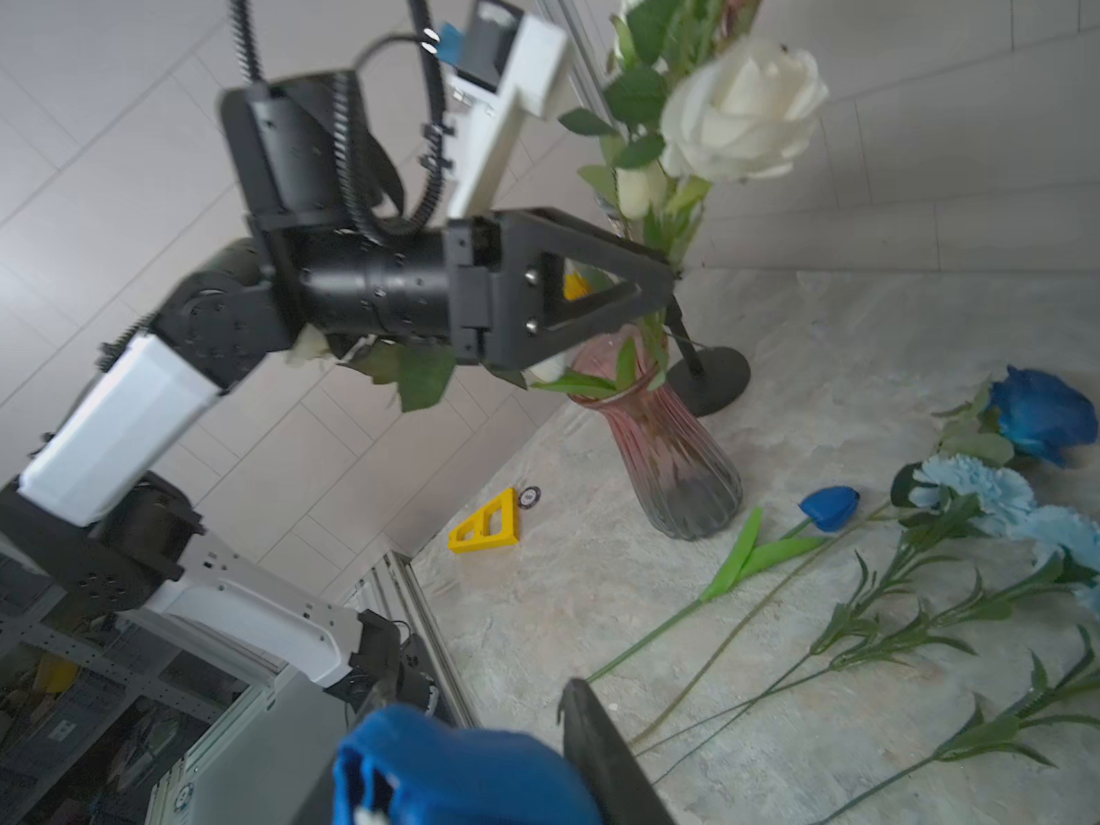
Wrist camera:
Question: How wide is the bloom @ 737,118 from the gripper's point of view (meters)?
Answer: Roughly 0.08 m.

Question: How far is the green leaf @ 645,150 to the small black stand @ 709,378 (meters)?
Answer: Roughly 0.41 m.

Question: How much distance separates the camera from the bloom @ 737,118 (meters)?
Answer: Roughly 0.24 m.

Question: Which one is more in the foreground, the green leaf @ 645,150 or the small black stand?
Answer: The green leaf.

